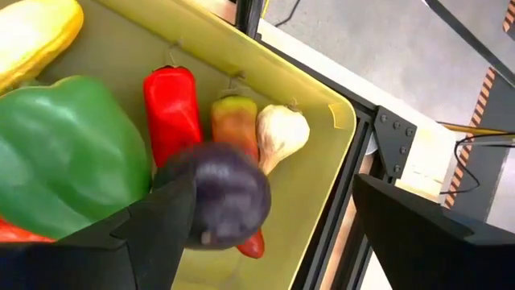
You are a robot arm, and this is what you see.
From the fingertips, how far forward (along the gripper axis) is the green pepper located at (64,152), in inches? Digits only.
0.5
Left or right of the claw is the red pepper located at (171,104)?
left
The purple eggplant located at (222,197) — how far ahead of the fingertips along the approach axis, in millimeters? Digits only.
22
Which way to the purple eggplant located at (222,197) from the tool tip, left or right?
left
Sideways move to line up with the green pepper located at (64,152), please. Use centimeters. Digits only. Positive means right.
-9.8
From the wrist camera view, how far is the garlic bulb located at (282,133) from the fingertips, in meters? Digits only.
0.096
